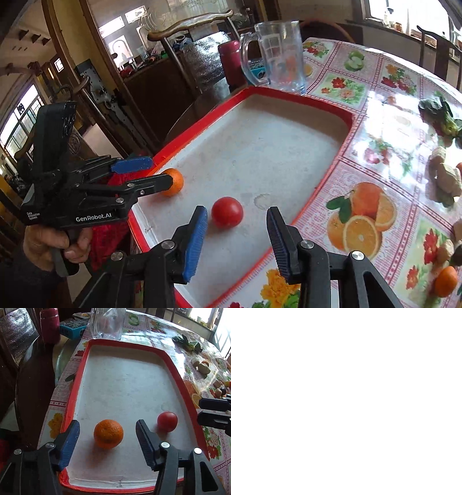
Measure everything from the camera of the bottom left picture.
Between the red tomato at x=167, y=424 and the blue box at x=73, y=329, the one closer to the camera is the red tomato.
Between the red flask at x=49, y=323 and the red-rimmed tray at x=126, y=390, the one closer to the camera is the red-rimmed tray.
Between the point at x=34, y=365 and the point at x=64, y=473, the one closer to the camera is the point at x=64, y=473.
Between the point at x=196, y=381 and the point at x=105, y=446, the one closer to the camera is the point at x=105, y=446.
